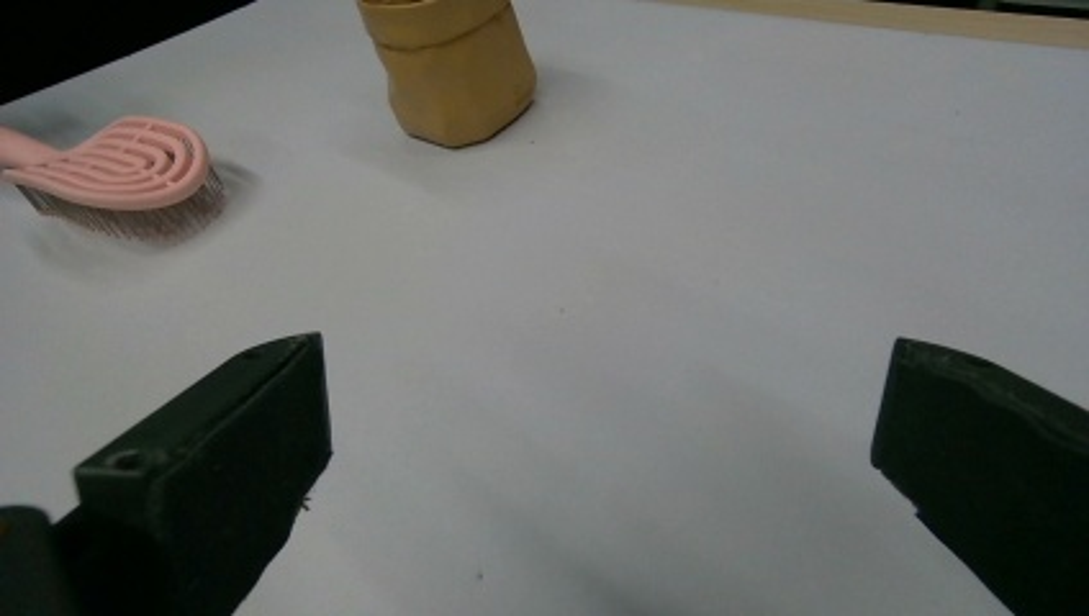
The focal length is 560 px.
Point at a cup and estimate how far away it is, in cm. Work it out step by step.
Pixel: (450, 65)
Edges: (388, 82), (522, 37)
Size in the image = √((522 - 388)² + (82 - 37)²) = 141 px
True size ≈ 7.6 cm
Depth = focal length · true size / size in the image = 560 · 7.6 / 141 = 30.2 cm
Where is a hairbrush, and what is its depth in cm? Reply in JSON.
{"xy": [121, 162], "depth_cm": 29.8}
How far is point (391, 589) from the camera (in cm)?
15.6
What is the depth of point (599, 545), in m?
0.155
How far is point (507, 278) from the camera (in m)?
0.235
